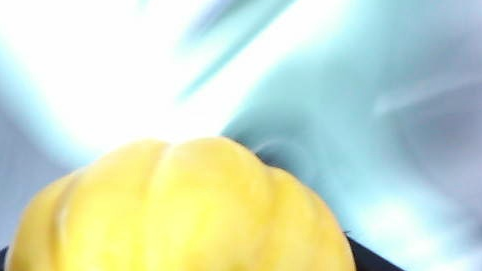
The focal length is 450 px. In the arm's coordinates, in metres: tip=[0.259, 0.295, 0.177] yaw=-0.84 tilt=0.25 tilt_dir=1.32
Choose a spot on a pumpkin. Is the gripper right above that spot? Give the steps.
Pumpkin: pixel (188, 270)
Spot straight below the gripper: (185, 250)
Gap right in the picture ≈ 0.006 m
Gap up in the picture ≈ 0.015 m (measured parallel to the ground, though from here the point appears below the landing spot)
Picture right, in the arm's axes = (cos(yaw), sin(yaw)) = (cos(-0.84), sin(-0.84)) = (0.667, -0.745)
Picture up, in the arm's axes = (-sin(yaw), cos(yaw)) = (0.745, 0.667)
Move = gap right * picture right + gap up * picture up = 0.006 * (0.667, -0.745) + 0.015 * (0.745, 0.667) = (0.015, 0.006) m
Target = tip + move = (0.259, 0.295) + (0.015, 0.006) = (0.274, 0.301) m
Length of the move = sqrt(0.015^2 + 0.006^2) = 0.016 m
Lined up (within 0.02 m)? 0.016 < 0.02, so yes
